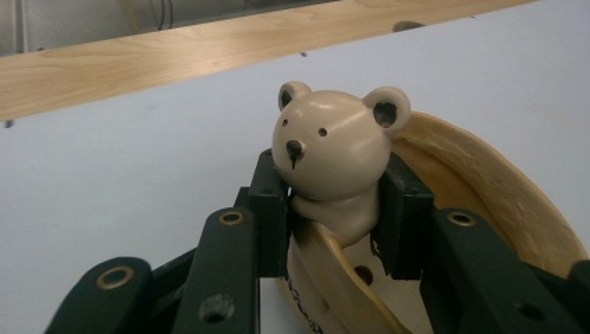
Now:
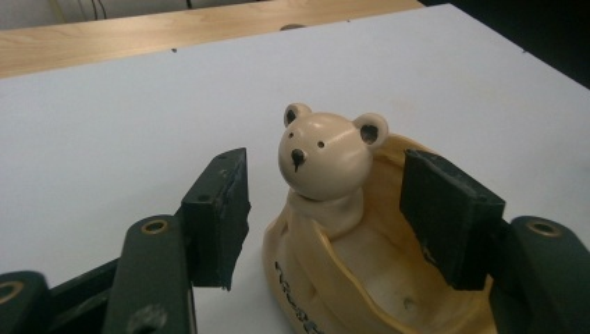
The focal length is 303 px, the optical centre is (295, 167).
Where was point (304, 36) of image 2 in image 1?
[429, 36]
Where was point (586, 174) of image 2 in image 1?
out of view
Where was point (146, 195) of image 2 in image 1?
hidden
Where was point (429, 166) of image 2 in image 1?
on the gripper
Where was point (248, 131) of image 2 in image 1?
hidden
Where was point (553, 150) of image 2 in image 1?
out of view
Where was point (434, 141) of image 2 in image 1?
out of view
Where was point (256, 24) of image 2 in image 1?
[367, 21]
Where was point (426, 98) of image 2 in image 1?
[584, 108]
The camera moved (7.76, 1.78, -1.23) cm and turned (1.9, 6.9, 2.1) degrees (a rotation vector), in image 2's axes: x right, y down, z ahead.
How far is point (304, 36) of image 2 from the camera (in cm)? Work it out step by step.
Same point in image 1: (429, 36)
Lens distortion: small
Without the rotation = (429, 36) rotated by (-1.9, -6.9, -2.1) degrees = (382, 49)
Parallax in x = 382 - 304 = 78 px
Pixels from centre = 382 - 295 = 87 px
Depth = (focal length · move right - pixels from centre · move ahead) / parallax = (303 · 7.76 - 87 · (-1.23)) / 78 = (2351.28 - (-107.01)) / 78 = 2458.29 / 78 = 31.5 cm
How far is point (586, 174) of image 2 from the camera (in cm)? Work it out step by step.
Same point in image 1: out of view, so can't triangulate
Estimated depth ≈ 25.1 cm
